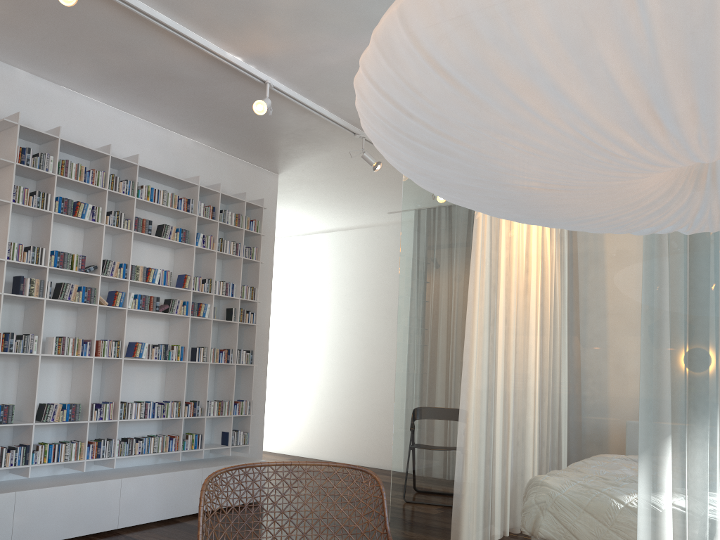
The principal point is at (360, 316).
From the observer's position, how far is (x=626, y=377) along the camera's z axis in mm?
2404

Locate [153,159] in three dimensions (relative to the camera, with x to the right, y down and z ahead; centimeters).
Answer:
(-150, -115, 452)

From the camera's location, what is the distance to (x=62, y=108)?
3978 millimetres

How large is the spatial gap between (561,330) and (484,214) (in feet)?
2.09

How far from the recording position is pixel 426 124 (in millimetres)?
1144

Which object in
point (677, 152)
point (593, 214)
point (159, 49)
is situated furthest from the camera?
point (159, 49)

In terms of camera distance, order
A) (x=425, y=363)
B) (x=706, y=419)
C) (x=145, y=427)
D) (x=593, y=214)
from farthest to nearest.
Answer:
1. (x=145, y=427)
2. (x=425, y=363)
3. (x=706, y=419)
4. (x=593, y=214)

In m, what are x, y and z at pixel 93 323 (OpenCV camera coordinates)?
(-1.67, 0.04, 3.91)

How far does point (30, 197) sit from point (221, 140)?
1.62 m

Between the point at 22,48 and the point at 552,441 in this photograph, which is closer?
the point at 552,441

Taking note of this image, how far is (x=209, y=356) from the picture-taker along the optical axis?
4.63 m

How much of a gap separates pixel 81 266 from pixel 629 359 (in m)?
3.16

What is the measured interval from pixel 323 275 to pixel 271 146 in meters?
2.90

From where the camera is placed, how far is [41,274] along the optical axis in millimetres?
3680

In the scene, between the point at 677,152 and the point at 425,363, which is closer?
the point at 677,152

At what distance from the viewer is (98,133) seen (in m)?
4.18

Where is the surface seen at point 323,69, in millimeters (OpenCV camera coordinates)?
(-214, -1432, 3597)

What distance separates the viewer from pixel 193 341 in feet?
15.6

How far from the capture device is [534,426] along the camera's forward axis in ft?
8.51

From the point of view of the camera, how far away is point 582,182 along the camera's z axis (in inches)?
48.4

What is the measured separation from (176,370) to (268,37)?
2386 millimetres

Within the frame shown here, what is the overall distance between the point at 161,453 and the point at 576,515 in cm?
287

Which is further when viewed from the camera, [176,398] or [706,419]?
[176,398]
